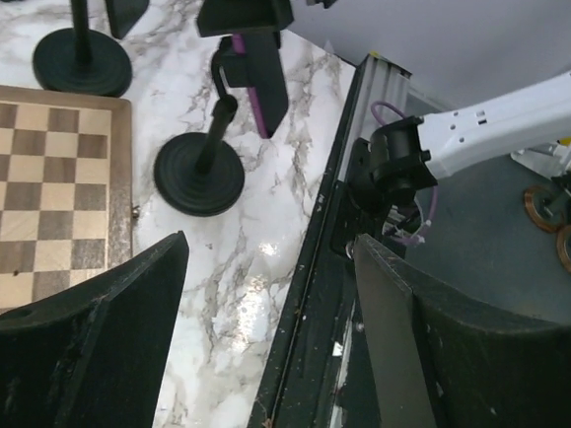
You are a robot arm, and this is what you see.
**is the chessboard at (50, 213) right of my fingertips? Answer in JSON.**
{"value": false}

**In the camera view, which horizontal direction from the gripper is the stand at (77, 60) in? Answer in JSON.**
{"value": "left"}

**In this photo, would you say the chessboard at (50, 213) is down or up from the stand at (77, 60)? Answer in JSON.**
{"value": "down"}

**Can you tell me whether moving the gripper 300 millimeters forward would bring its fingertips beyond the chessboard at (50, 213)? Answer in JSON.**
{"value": true}

